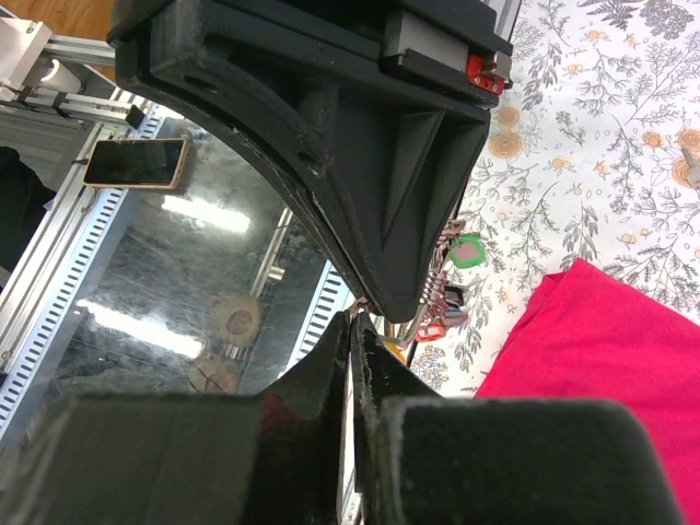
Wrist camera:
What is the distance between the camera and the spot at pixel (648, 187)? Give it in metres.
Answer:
The camera is 0.474 metres from the spot at pixel (648, 187).
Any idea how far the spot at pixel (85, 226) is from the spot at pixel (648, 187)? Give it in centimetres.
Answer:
I'd say 74.1 centimetres.
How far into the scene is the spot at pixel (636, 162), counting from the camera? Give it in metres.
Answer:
I'd estimate 0.486 metres.
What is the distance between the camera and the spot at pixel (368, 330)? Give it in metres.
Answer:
0.122 metres or so.
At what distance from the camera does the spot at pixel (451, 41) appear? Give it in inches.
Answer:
Approximately 4.5 inches.
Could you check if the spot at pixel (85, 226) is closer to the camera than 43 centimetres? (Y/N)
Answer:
N.
